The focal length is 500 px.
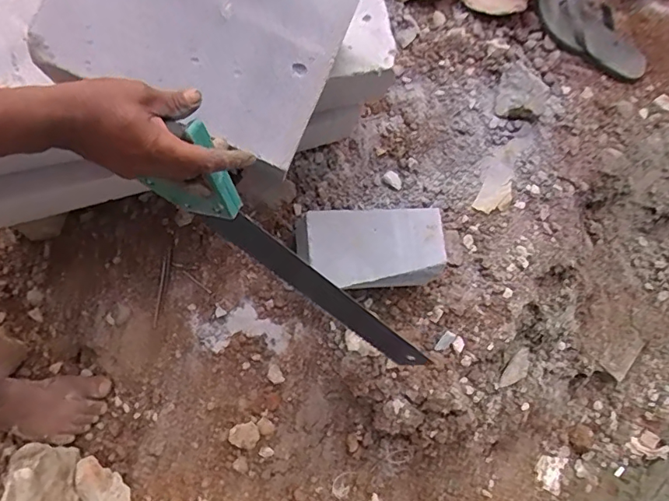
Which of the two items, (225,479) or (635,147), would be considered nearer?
(225,479)

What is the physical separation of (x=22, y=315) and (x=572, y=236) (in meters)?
0.964

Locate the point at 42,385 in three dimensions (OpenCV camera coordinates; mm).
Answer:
(-450, 208, 773)

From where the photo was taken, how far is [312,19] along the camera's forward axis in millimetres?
518

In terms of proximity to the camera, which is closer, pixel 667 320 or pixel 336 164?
pixel 336 164

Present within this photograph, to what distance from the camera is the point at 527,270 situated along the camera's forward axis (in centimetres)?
87.9

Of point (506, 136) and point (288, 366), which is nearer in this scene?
point (288, 366)

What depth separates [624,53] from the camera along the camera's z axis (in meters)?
1.058

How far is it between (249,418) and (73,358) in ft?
1.020

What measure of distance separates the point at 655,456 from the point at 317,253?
90.6cm

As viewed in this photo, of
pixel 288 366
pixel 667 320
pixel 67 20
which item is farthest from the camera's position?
pixel 667 320

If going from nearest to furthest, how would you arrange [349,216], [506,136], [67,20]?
[67,20]
[349,216]
[506,136]

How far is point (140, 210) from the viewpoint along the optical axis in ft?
2.697

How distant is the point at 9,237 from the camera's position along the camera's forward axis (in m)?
0.825

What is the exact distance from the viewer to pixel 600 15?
1.085m

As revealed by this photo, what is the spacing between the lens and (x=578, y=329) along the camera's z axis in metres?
1.028

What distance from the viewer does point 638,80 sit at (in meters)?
1.014

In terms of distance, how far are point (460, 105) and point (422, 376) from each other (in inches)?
19.83

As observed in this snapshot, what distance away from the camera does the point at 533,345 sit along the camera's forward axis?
970mm

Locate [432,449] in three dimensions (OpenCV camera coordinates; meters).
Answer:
(0.175, 0.356, 0.899)

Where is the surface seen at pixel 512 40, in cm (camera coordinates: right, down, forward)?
(36.8, -43.4, 103.9)

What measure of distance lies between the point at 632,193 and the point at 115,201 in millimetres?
988

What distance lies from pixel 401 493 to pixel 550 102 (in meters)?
0.793
